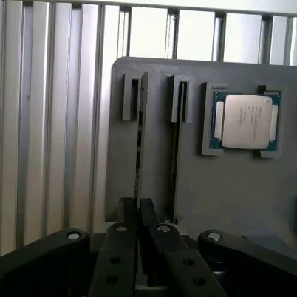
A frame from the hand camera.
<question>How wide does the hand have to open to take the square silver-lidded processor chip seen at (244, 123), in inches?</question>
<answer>Just about 1.5 in.</answer>
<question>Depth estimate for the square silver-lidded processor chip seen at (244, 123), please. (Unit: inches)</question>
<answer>The depth is 8.8 in.</answer>
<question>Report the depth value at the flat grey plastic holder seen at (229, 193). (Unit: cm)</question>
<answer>I'd estimate 24.1 cm.</answer>
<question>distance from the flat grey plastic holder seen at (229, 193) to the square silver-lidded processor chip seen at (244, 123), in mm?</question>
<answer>~62 mm</answer>
